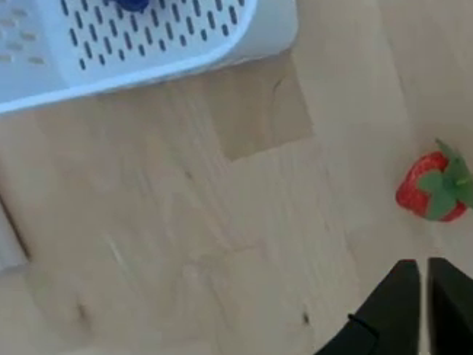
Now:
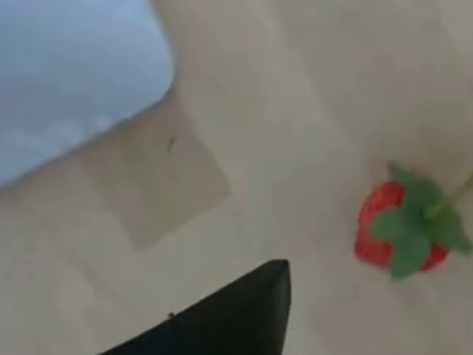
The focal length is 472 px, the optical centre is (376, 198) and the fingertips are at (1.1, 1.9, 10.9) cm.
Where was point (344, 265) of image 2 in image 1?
[384, 205]
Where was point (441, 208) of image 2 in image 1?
[468, 180]
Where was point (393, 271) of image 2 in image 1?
[425, 215]
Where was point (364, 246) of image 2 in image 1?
[407, 194]
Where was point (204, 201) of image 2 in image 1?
[291, 134]
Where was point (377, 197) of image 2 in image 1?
[426, 161]
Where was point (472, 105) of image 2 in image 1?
out of view
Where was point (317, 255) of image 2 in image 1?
[365, 193]
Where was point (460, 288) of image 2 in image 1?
[463, 240]
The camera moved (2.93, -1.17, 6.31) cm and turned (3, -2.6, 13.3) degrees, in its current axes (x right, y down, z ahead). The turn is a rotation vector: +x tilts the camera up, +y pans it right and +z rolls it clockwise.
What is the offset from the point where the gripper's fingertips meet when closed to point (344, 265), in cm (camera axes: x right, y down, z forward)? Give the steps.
In image 1: (384, 205)
Lens distortion: small
With the camera's turn undone = (384, 205) rotated by (-3, 2.6, -13.3) degrees = (410, 225)
Shift in x = 410 − 344 = 66 px
Pixels from centre = 410 − 376 = 34 px
Depth = (focal length × move right − pixels from centre × move ahead) ÷ shift = (472 × 2.93 − 34 × 6.31) ÷ 66 = (1382.96 − 214.54) ÷ 66 = 1168.42 ÷ 66 = 17.7 cm
Right of the camera = (x − centre x) × depth ÷ focal length = (344 − 376) × 17.7 ÷ 472 = -1.2 cm
Down from the camera = (y − centre y) × depth ÷ focal length = (265 − 198) × 17.7 ÷ 472 = 2.5 cm
Offset = (right, down, depth) − fingertips = (-1.2, 2.5, 17.7) − (1.1, 1.9, 10.9) = (-2.3, 0.6, 6.8) cm
Would the fingertips close on that exact spot? no
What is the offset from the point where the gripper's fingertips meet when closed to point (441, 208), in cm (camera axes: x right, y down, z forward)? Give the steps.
In image 1: (468, 180)
Lens distortion: small
With the camera's turn undone = (468, 180) rotated by (-3, 2.6, -13.3) degrees = (486, 181)
Shift in x = 486 − 441 = 45 px
Pixels from centre = 486 − 376 = 110 px
Depth = (focal length × move right − pixels from centre × move ahead) ÷ shift = (472 × 2.93 − 110 × 6.31) ÷ 45 = (1382.96 − 694.1) ÷ 45 = 688.86 ÷ 45 = 15.3 cm
Right of the camera = (x − centre x) × depth ÷ focal length = (441 − 376) × 15.3 ÷ 472 = 2.1 cm
Down from the camera = (y − centre y) × depth ÷ focal length = (208 − 198) × 15.3 ÷ 472 = 0.3 cm
Offset = (right, down, depth) − fingertips = (2.1, 0.3, 15.3) − (1.1, 1.9, 10.9) = (1.0, -1.6, 4.4) cm
Would the fingertips close on that exact spot? no
